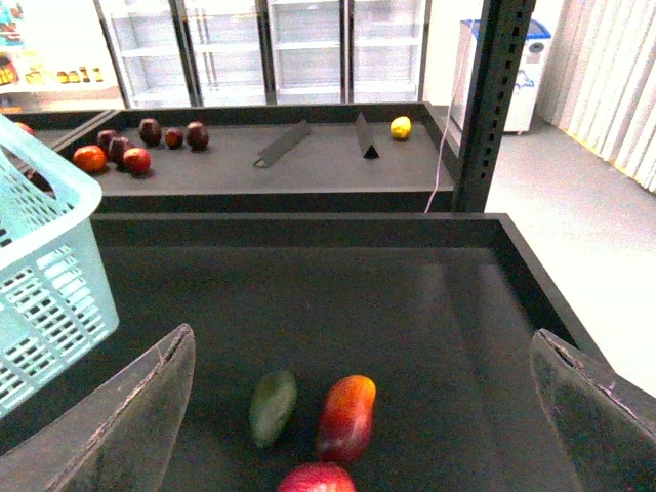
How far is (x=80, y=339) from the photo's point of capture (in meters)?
0.398

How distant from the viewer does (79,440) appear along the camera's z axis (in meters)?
0.063

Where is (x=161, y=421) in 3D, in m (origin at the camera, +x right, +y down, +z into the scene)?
(-0.034, 0.035, 0.082)

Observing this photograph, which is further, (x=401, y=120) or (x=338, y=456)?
(x=401, y=120)

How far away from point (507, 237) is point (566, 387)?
0.747m

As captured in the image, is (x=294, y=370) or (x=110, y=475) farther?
(x=294, y=370)

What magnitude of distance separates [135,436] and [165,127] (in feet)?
5.481

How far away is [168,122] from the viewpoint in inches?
60.86

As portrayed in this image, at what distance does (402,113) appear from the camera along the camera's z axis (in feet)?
5.013

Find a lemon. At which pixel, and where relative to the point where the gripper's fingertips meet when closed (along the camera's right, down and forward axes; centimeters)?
[400, 127], offset (23.3, -43.5, 126.4)

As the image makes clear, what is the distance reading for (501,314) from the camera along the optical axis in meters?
0.683

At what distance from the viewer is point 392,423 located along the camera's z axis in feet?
1.676

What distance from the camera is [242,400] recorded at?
0.542 m

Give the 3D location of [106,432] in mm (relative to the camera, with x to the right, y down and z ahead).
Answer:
(-36, 29, 66)

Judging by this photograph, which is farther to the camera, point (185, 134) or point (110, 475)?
point (185, 134)

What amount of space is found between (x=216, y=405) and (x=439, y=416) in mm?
289

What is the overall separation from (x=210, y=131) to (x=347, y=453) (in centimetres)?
133.5

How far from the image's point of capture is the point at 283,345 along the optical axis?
625 mm
